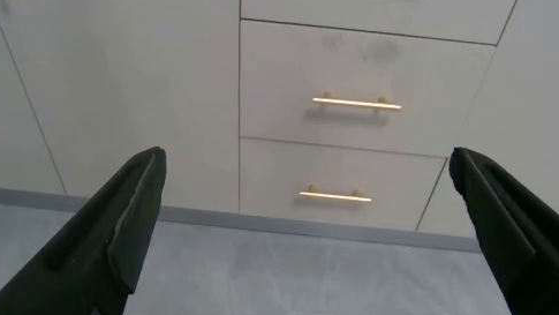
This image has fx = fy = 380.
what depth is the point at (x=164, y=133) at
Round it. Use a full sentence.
Along the camera's viewing axis, the point at (x=164, y=133) is 0.75 meters out.
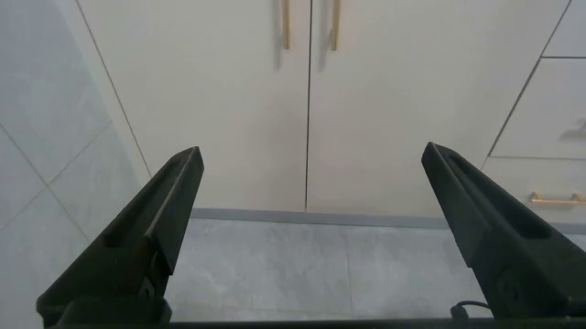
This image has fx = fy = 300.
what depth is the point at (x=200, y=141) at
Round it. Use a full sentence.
Along the camera's viewing axis, the point at (x=200, y=141) is 0.69 meters out.
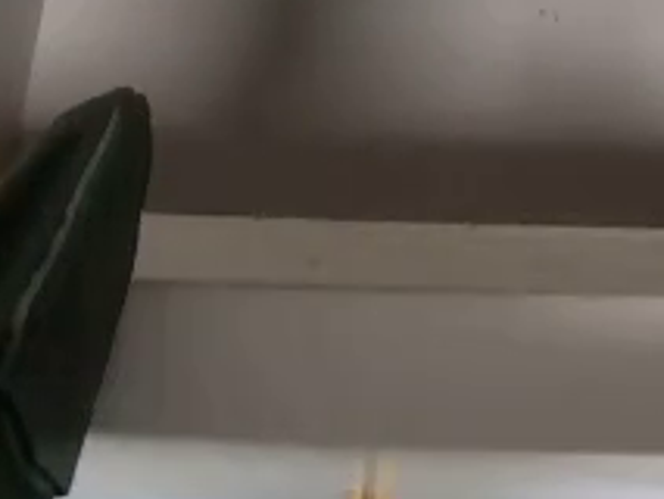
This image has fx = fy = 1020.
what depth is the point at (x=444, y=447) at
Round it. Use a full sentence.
Along the camera's viewing axis, the point at (x=444, y=447) is 0.13 meters out.
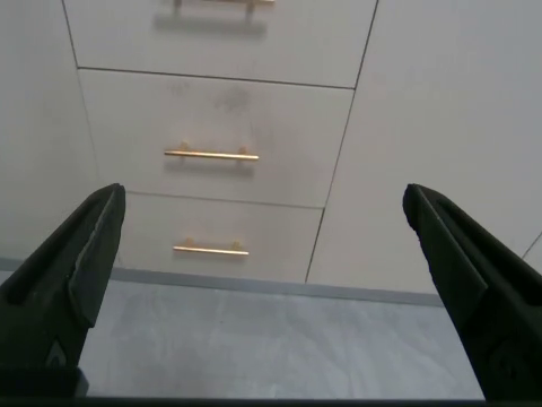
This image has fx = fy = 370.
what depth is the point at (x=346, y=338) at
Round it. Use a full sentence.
Along the camera's viewing axis, the point at (x=346, y=338) is 0.85 meters out.
